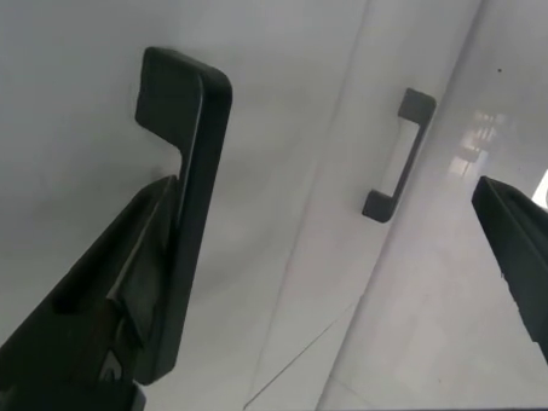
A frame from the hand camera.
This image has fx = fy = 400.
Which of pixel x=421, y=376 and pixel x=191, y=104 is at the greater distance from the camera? Pixel x=421, y=376
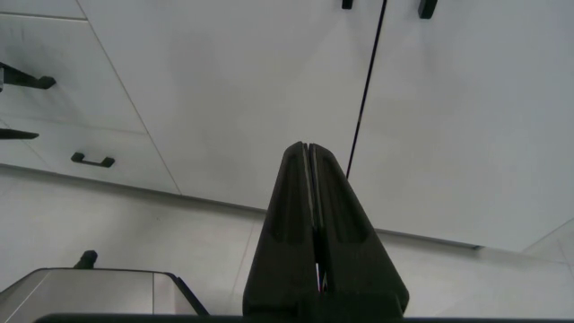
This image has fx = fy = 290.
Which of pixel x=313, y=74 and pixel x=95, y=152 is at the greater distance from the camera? Pixel x=95, y=152
